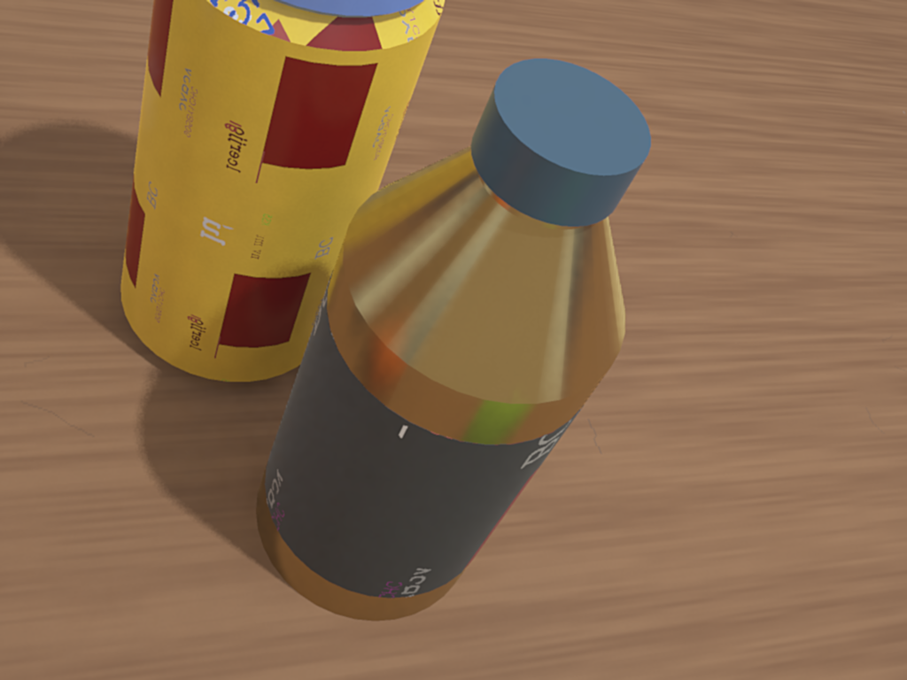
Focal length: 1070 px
1. What width must the gripper clear to close on the bottle? I need it in inches.
2.3 inches
2. How far does the camera sit from the bottle? I need it in inches.
7.9 inches
